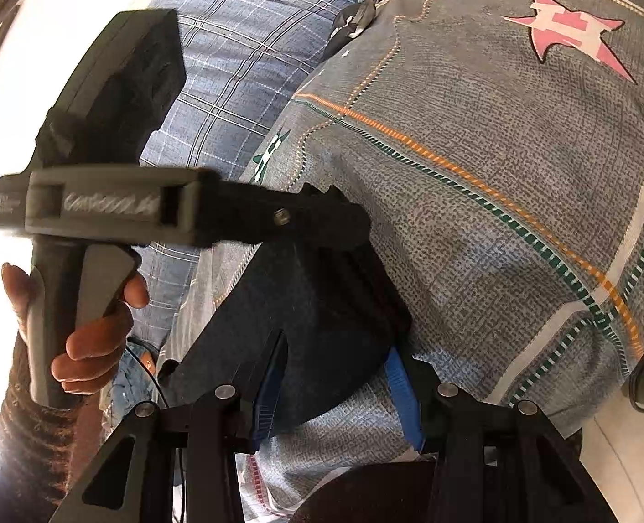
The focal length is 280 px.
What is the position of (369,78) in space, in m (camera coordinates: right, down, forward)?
(0.037, -0.150, 0.192)

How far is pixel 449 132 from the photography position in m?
0.117

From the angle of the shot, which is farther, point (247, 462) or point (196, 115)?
point (196, 115)

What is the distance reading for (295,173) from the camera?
231 mm

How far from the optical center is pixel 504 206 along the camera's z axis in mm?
91

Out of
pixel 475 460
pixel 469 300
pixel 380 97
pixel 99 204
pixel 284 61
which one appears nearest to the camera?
pixel 475 460

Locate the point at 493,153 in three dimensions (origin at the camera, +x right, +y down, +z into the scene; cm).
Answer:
(7.3, -4.6, 9.7)

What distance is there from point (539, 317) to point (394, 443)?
0.083 metres

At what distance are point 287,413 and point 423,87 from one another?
0.212m

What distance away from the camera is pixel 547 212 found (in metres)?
0.077

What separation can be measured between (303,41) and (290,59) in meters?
0.044

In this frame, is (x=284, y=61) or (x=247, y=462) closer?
(x=247, y=462)

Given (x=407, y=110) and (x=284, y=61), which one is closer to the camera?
(x=407, y=110)

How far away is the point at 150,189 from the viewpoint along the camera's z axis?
7.2 centimetres

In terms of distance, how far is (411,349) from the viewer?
0.369 feet

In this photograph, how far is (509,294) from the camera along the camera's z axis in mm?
85

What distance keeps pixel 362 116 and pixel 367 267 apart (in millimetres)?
117

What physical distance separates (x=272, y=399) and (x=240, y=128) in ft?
1.608

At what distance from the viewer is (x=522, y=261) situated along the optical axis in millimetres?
82

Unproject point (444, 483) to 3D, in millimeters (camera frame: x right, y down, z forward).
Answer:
(26, 48, 42)

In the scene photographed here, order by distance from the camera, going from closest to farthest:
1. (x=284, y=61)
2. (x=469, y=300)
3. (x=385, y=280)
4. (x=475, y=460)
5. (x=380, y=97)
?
(x=475, y=460)
(x=469, y=300)
(x=385, y=280)
(x=380, y=97)
(x=284, y=61)

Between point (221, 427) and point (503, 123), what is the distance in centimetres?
15.4

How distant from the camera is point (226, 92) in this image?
1.390ft
